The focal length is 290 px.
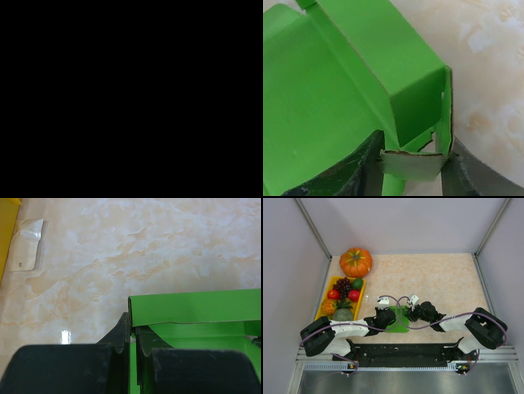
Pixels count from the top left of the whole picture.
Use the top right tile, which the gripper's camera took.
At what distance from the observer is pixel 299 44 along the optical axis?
21.4 centimetres

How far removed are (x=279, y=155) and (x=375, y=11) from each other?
130 millimetres

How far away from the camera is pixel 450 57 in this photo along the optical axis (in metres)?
0.194

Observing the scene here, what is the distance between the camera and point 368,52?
0.107 meters

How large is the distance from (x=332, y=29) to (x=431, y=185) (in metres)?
0.124

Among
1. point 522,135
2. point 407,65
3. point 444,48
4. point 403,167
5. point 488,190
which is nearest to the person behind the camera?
point 488,190

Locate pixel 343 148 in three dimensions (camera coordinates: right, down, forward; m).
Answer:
(-0.031, 0.032, 0.191)

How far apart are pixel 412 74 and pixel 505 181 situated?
0.046 metres

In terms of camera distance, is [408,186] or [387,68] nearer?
[387,68]

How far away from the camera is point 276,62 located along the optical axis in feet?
0.703

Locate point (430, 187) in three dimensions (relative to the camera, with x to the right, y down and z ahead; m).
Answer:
(0.023, 0.054, 0.177)

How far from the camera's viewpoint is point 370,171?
0.104 meters

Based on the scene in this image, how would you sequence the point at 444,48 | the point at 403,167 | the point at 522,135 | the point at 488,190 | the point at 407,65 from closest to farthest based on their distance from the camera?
1. the point at 488,190
2. the point at 407,65
3. the point at 403,167
4. the point at 522,135
5. the point at 444,48

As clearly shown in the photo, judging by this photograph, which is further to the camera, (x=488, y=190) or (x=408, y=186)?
(x=408, y=186)

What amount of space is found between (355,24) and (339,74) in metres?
0.097

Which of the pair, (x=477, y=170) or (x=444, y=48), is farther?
(x=444, y=48)

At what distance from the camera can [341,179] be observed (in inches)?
3.42

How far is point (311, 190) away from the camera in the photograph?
7.8 centimetres

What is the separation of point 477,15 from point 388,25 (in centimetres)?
11.1

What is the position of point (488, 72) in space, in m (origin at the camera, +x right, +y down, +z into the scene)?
(0.062, -0.017, 0.187)

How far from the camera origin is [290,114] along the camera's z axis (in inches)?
7.99

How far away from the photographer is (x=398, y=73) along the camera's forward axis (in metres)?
0.104
